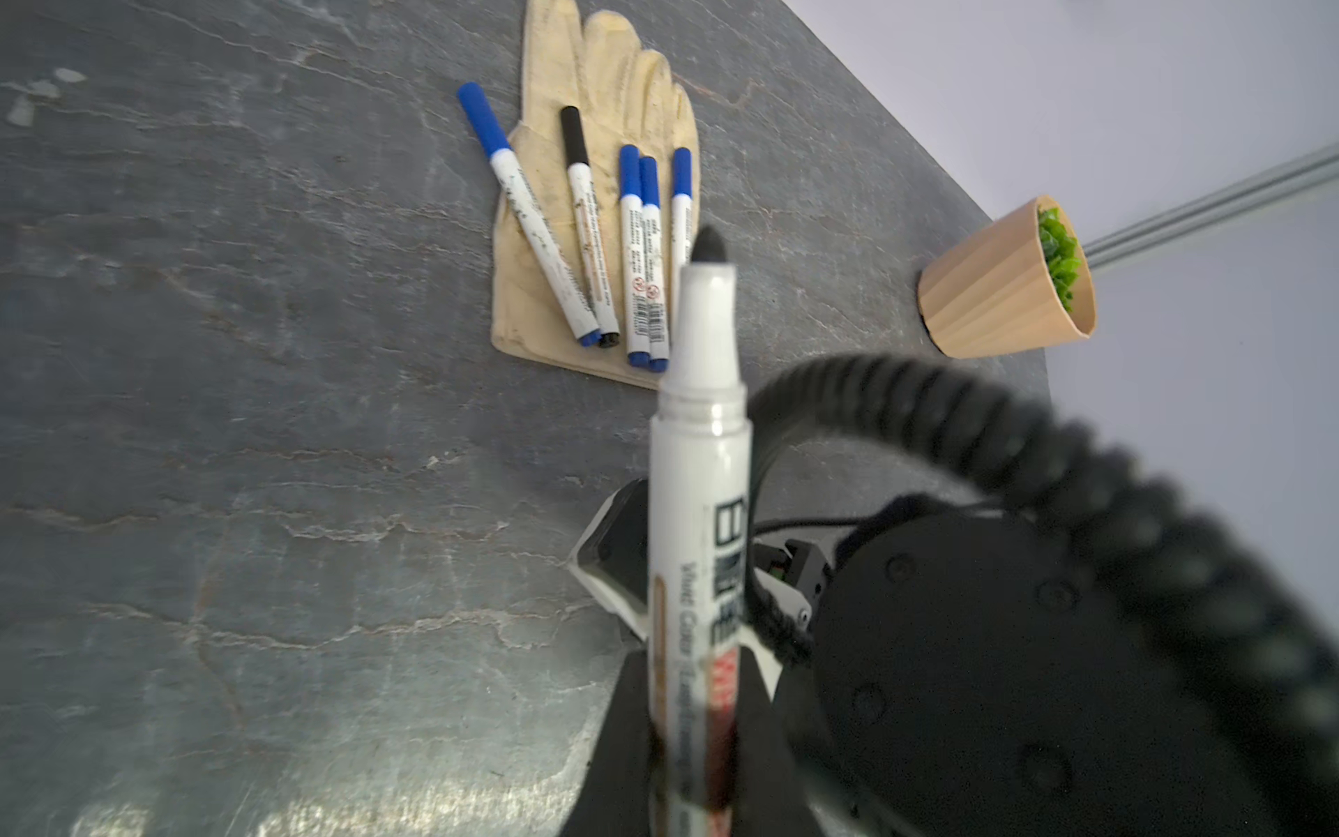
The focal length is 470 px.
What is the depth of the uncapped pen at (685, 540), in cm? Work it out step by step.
Real span ≈ 1.4 cm
Edge pixels: (648, 539), (746, 544)
Apparent span = √((746 − 648)² + (544 − 539)²) = 98 px
Depth = focal length × real span / apparent span = 470 × 1.4 / 98 = 6.7 cm
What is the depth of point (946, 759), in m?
0.084
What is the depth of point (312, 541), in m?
0.196
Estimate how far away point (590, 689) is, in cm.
24.6
